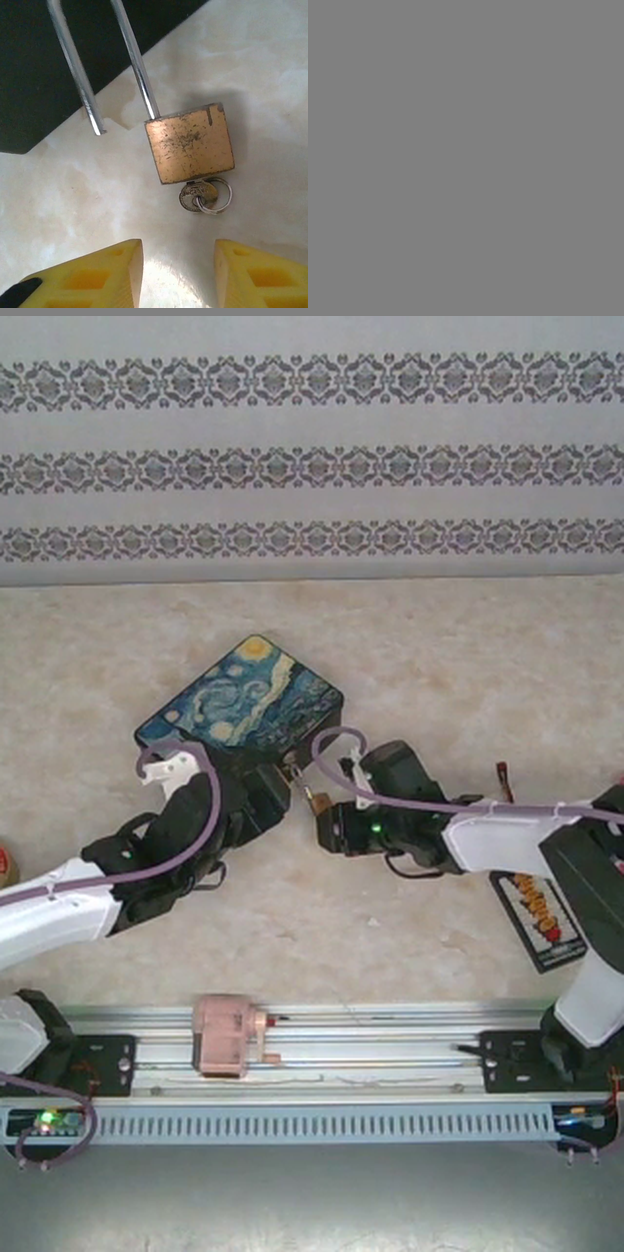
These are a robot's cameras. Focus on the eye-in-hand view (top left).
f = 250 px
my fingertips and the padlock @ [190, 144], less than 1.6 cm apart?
no
